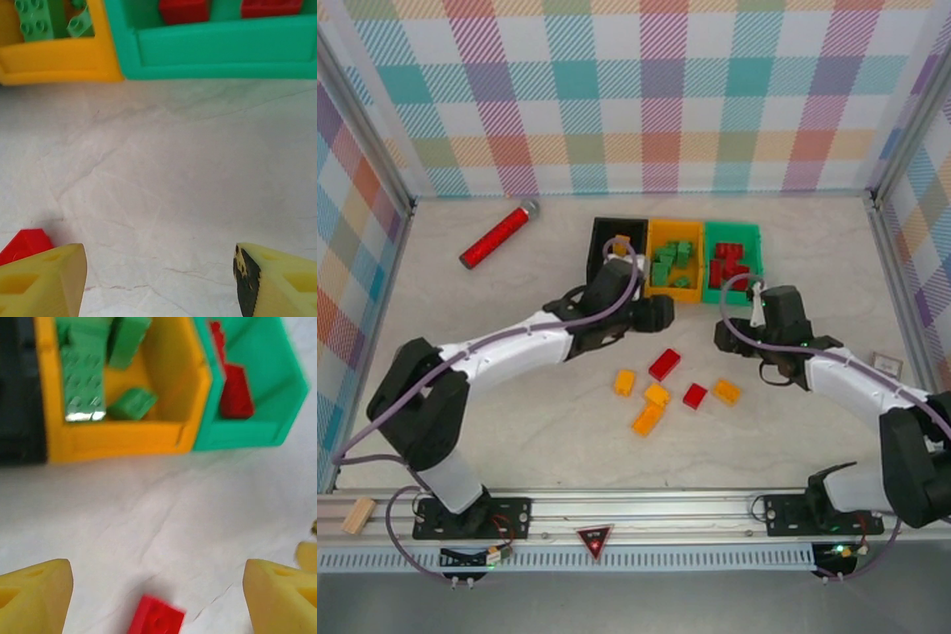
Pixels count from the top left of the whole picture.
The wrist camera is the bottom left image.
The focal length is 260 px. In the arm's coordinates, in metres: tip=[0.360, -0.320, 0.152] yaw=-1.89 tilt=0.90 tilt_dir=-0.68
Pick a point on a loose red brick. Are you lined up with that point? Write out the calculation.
Loose red brick: pixel (156, 620)
Where the gripper would land if lowered straight down: (90, 574)
Error right in the picture ≈ 0.046 m
Error up in the picture ≈ -0.032 m
Picture right, in the arm's axes = (cos(yaw), sin(yaw)) = (cos(-1.89), sin(-1.89)) = (-0.314, -0.949)
Picture up, in the arm's axes = (-sin(yaw), cos(yaw)) = (0.949, -0.314)
Move = error right × picture right + error up × picture up = 0.046 × (-0.314, -0.949) + (-0.032) × (0.949, -0.314) = (-0.045, -0.034) m
New position = tip + move = (0.360, -0.320) + (-0.045, -0.034) = (0.315, -0.354) m
Distance to move = √((-0.045)² + (-0.034)²) = 0.056 m
Lined up (within 0.02 m)? 0.056 ≥ 0.02, so no
